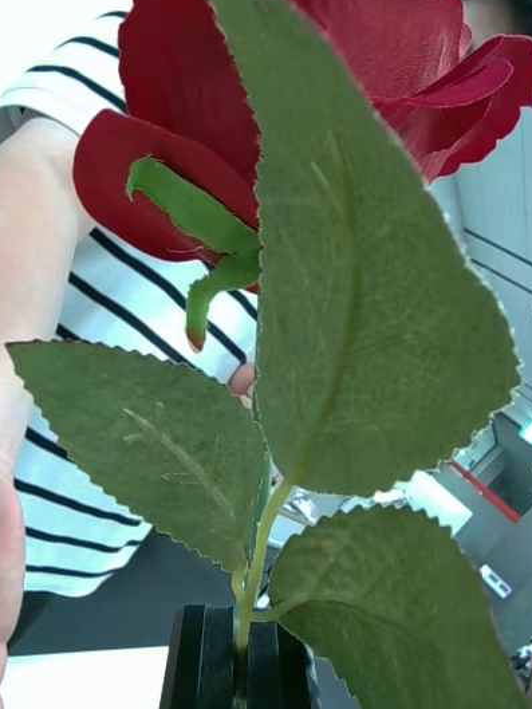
Estimate how far from the lens pixel (x=122, y=689) is. Reply in plain English. That's 67.7 cm.
How far is pixel (x=516, y=444) located from pixel (x=512, y=571)? Reply in plain English. I'd say 118.7 cm.
Range to pixel (x=129, y=678)? Reply in plain English. The camera is 70.3 cm from pixel (x=129, y=678).
Which one is more distant from the lens: pixel (x=512, y=571) or pixel (x=97, y=698)? Reply in plain English. Looks like pixel (x=512, y=571).
distance camera pixel (x=18, y=701)
Reply in plain English. It's 53.7 cm away.
How far into the scene is pixel (x=516, y=444), counting from the camera? Reply in plain English. 522.8 cm from the camera.
What depth would a depth sensor at the camera report for pixel (x=513, y=485)? Reply in plain English. 511.1 cm.
Could you work out the distance between pixel (x=18, y=701) and pixel (x=513, y=485)? Reply in plain English. They're about 535.4 cm apart.
